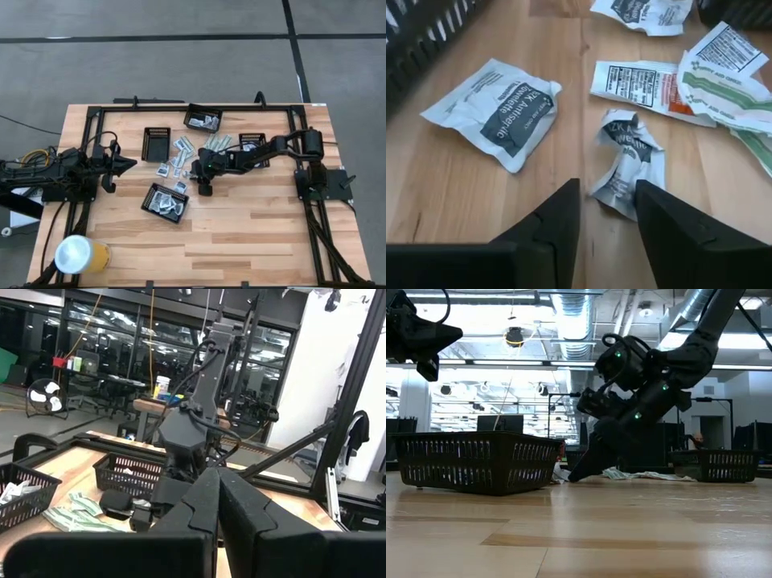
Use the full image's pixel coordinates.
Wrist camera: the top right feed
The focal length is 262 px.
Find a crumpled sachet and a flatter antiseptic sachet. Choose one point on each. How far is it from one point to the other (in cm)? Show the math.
Crumpled sachet: at (622, 162), depth ~ 11.0 cm
Flatter antiseptic sachet: at (496, 110), depth ~ 12.0 cm
Difference across the image ~ 6.1 cm
Depth difference = 12.0 - 11.0 = 1.0 cm
Distance = sqrt(difference across the image**2 + depth difference**2) = sqrt(6.1**2 + 1.0**2) = 6.2 cm
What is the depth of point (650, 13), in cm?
15.4
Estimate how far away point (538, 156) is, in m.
0.119
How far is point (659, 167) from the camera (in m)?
0.115
